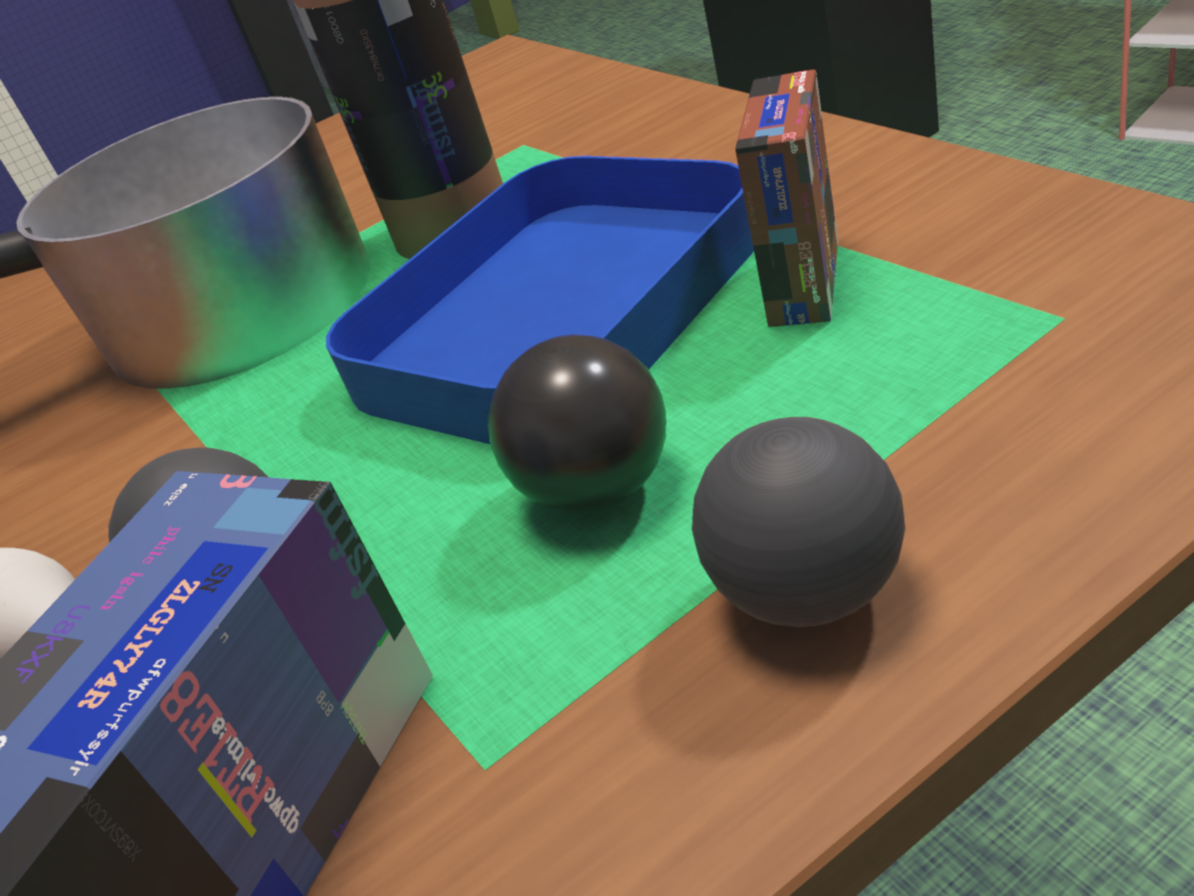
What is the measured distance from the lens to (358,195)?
29.66 inches

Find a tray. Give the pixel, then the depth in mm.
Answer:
(542, 283), 578 mm

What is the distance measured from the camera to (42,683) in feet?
0.930

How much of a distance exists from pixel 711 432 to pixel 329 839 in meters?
0.214

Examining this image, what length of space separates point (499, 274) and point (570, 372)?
0.749ft

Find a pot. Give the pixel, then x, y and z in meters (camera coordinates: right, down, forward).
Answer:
(205, 255), at (-0.200, -0.098, 0.551)

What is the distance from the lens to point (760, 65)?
2.177 m

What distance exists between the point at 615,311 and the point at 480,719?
0.242m

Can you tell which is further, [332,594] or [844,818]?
[332,594]

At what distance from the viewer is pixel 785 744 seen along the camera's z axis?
32.1 cm

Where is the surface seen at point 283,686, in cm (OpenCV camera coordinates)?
(-9.0, 6.8, 30.9)

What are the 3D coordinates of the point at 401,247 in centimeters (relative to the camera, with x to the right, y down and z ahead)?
(-11.7, -12.0, 64.9)

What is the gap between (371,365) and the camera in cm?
49.3

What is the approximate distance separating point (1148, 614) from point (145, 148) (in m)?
0.608

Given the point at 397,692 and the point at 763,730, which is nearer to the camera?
the point at 763,730

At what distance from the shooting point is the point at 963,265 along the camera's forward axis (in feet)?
1.626

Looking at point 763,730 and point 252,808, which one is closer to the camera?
point 252,808

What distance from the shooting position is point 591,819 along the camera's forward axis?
318mm

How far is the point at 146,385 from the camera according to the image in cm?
60.4
